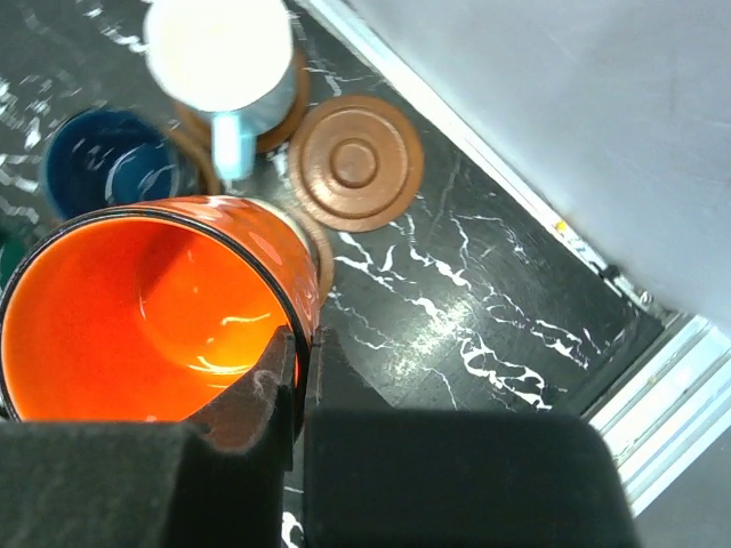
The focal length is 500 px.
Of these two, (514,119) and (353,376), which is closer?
(353,376)

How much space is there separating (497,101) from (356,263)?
162 mm

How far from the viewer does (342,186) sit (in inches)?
15.77

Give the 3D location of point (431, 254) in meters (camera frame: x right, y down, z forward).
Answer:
(0.054, -0.017, 0.416)

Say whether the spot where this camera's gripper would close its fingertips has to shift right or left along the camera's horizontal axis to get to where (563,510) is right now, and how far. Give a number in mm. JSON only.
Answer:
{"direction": "right", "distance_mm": 30}

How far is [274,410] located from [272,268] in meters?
0.055

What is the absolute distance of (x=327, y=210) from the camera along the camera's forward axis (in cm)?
39.9

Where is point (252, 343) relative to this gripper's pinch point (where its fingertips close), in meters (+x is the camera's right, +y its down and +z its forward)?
(-0.025, 0.007, 0.037)

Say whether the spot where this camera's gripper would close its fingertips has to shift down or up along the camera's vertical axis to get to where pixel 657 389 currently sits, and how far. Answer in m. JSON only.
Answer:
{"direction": "down", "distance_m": 0.080}

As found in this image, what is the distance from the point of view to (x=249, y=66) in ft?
0.933

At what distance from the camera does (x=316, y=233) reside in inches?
15.76

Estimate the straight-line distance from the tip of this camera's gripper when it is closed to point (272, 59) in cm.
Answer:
20.1

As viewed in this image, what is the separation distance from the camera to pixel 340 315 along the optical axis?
413 millimetres

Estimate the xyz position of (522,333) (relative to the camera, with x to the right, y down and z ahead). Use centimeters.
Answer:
(13.1, 5.0, 42.5)

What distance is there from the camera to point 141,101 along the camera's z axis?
0.394 meters

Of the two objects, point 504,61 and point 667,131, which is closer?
point 667,131

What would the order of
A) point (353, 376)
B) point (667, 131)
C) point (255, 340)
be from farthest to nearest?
point (667, 131) → point (255, 340) → point (353, 376)

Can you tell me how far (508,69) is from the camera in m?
0.327

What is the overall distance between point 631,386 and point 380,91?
0.328 metres

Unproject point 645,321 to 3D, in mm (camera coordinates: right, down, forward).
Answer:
(246, 42, 449)

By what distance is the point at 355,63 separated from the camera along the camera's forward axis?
1.331 ft

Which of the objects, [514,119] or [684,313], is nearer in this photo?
[514,119]

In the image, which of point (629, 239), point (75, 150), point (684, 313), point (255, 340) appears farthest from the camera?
point (684, 313)

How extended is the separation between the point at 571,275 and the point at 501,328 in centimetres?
7.3

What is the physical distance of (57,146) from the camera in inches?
11.97

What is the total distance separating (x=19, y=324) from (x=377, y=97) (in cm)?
33.7

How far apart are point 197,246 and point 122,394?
57mm
